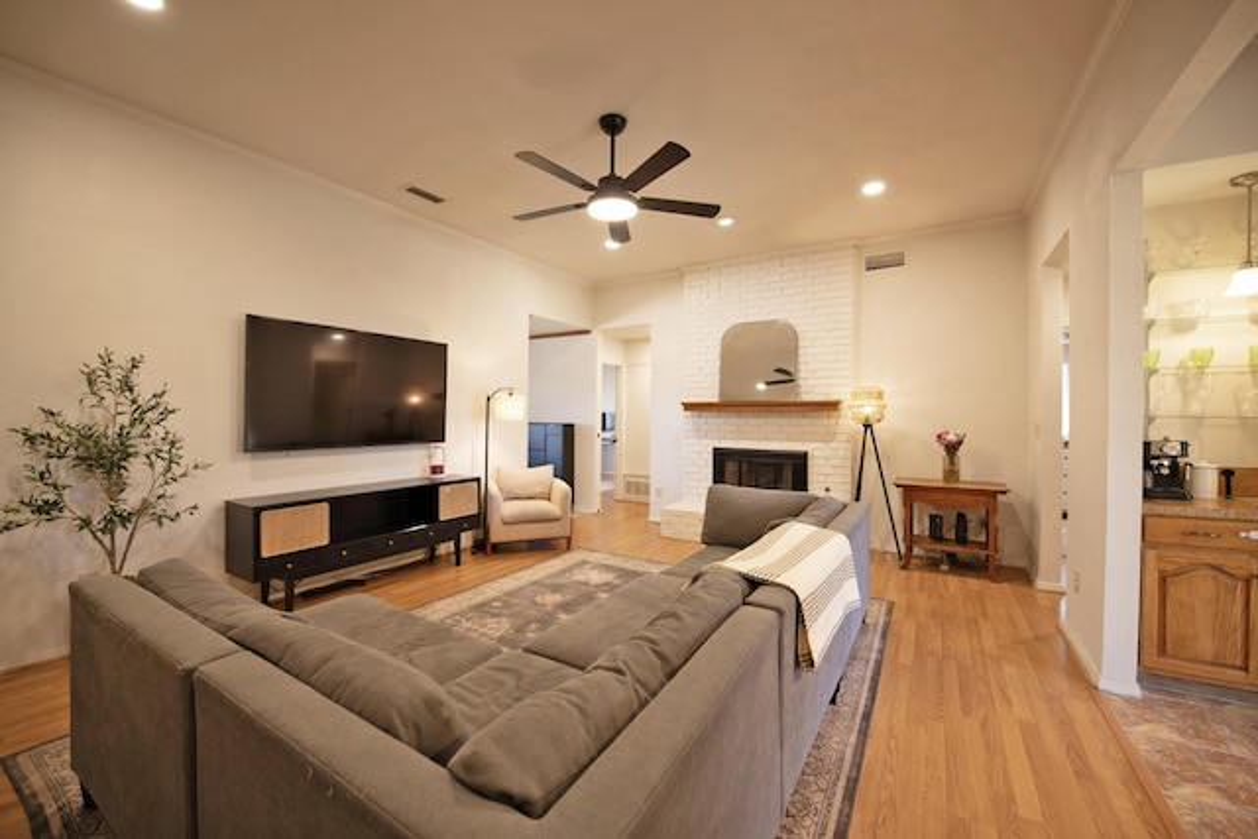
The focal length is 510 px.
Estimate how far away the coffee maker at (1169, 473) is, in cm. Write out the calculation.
Endpoints: (1166, 438), (1166, 499)
Actual size ~ 31.2 cm
Size in pixels = 499 - 438 = 61 px
Distance = focal length * actual size / size in pixels = 510 * 31.2 / 61 = 260.9 cm
